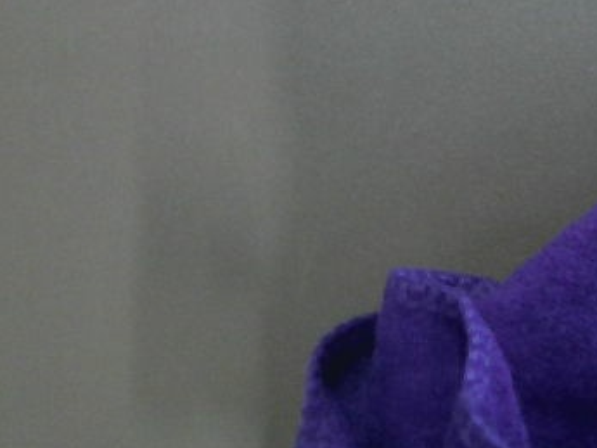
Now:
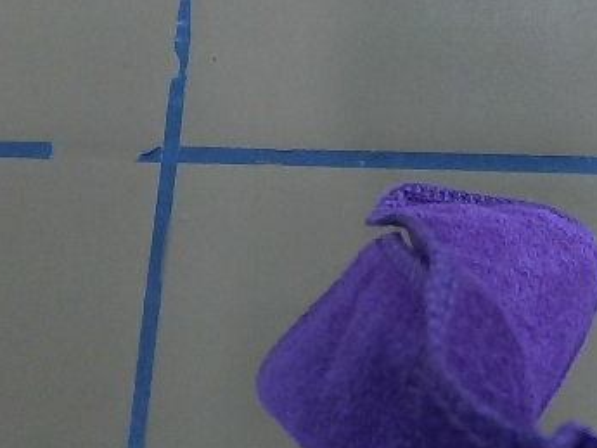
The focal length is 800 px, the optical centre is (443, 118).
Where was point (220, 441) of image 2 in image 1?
out of view
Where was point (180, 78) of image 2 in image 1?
out of view
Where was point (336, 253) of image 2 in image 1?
out of view
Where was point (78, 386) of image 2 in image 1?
out of view
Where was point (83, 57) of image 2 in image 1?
out of view
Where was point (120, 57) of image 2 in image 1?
out of view
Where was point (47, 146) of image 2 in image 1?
out of view
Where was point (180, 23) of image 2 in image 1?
out of view
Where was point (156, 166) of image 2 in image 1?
out of view
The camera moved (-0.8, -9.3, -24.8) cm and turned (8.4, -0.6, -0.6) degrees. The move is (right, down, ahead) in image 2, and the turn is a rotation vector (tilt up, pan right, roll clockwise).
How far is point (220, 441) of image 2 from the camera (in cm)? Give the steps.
Same point in image 1: out of view, so can't triangulate
Depth by eye ≈ 42.6 cm
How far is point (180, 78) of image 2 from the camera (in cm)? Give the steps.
Same point in image 1: out of view, so can't triangulate
Depth by eye ≈ 46.7 cm
